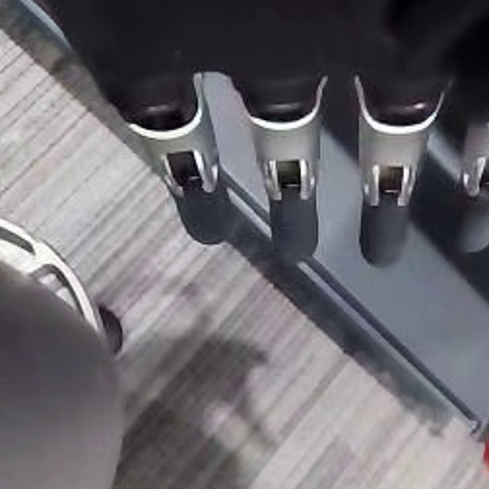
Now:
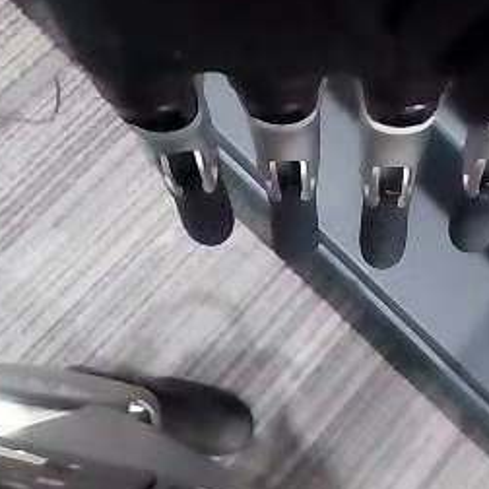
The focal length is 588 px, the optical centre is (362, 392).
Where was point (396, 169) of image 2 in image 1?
on the gripper
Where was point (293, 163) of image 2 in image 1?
on the gripper
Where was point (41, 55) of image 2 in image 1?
out of view
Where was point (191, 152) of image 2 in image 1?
on the gripper
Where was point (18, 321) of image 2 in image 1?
out of view
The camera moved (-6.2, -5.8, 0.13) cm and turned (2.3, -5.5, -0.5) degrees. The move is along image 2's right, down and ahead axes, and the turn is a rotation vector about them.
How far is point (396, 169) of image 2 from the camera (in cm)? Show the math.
Match in image 1: it moves with the camera, so can't triangulate
Depth ≈ 14.3 cm
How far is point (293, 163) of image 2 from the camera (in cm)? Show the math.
Match in image 1: it moves with the camera, so can't triangulate
Depth ≈ 14.5 cm
